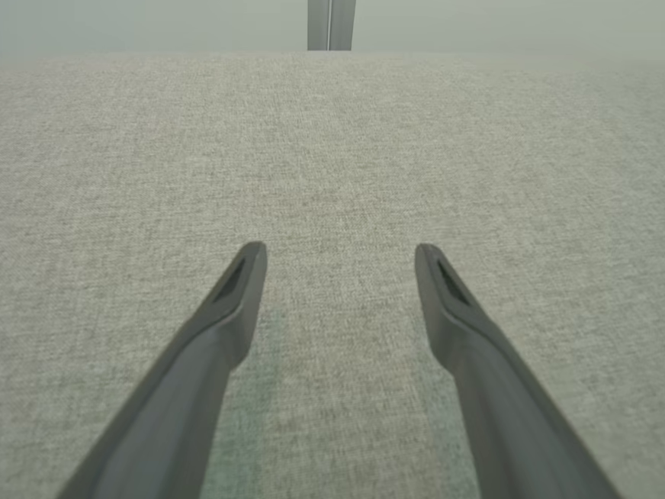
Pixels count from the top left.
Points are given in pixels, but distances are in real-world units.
Between point (x=527, y=114) and point (x=133, y=17), the distance is 56 cm.
The distance from the camera to point (x=133, y=17) is 51 cm.
Along the camera's viewing axis, point (x=467, y=172) is 18 cm out.
Point (x=527, y=114) is at a depth of 22 cm.
